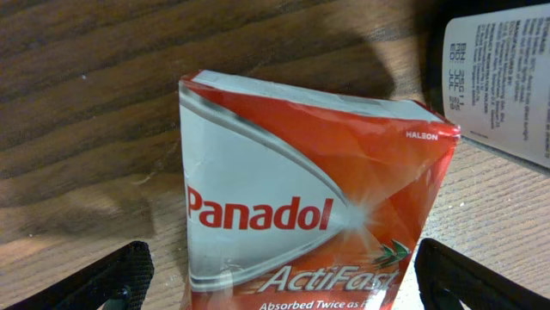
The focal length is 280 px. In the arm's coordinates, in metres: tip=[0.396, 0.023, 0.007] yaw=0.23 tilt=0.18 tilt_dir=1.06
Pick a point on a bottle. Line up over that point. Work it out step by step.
Bottle: pixel (487, 61)
Where the gripper would land: (274, 255)
Error right in the image ≈ 0.054 m
Error up in the image ≈ 0.063 m
Image right, in the arm's axes = (cos(yaw), sin(yaw)) = (cos(0.23), sin(0.23)) = (0.974, 0.228)
Image up, in the arm's axes = (-sin(yaw), cos(yaw)) = (-0.228, 0.974)
Move = error right × image right + error up × image up = 0.054 × (0.974, 0.228) + 0.063 × (-0.228, 0.974) = (0.038, 0.074) m
New position = tip + move = (0.396, 0.023) + (0.038, 0.074) = (0.434, 0.097) m
Distance to move = √(0.038² + 0.074²) = 0.083 m
Lined up before the move (within 0.02 m)? 0.083 ≥ 0.02, so no
